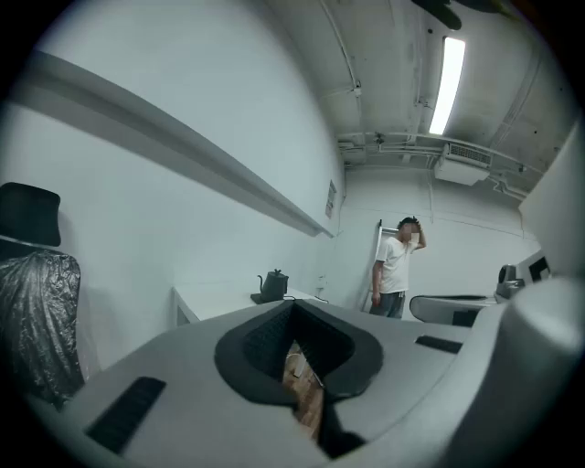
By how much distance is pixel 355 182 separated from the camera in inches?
106.68

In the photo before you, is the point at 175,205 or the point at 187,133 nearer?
the point at 187,133

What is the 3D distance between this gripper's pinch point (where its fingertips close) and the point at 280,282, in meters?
0.656

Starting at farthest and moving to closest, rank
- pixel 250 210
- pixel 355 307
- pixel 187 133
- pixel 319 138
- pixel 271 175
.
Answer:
pixel 355 307, pixel 319 138, pixel 250 210, pixel 271 175, pixel 187 133

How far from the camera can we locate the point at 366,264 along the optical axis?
232.1cm

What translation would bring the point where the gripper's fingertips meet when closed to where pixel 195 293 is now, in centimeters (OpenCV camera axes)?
(-50.8, 25.8, 48.5)

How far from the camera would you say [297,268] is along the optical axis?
1.764 m

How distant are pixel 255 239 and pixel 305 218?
75.8 cm

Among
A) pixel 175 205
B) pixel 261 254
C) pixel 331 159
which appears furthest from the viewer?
pixel 331 159

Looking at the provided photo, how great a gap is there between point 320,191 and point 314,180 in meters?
0.226

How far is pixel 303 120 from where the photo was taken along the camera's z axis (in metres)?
1.126

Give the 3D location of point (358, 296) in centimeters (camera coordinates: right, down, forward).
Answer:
(121.3, 115.6, 226.2)

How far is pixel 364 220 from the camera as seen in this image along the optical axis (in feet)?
8.203

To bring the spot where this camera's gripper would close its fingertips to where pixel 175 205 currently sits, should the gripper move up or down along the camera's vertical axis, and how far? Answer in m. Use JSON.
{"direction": "up", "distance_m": 0.195}

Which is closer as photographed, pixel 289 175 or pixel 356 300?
pixel 289 175

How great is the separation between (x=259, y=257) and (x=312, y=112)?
1645 millimetres

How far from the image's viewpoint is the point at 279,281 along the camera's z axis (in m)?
0.722

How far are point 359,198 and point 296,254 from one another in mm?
1871

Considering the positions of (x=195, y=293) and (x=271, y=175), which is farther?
(x=271, y=175)

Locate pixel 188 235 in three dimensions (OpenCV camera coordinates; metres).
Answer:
(-0.556, 0.010, 0.643)

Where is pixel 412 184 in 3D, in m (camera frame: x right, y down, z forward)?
(2.397, -0.986, 2.161)

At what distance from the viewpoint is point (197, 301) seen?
54.4cm

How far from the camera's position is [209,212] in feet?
2.404

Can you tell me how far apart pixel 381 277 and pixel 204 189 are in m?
1.721

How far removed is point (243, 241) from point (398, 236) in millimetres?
1593

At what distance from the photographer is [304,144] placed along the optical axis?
1.216 meters

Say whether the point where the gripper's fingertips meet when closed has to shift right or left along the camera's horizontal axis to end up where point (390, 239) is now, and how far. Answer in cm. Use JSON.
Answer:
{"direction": "right", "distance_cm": 105.5}
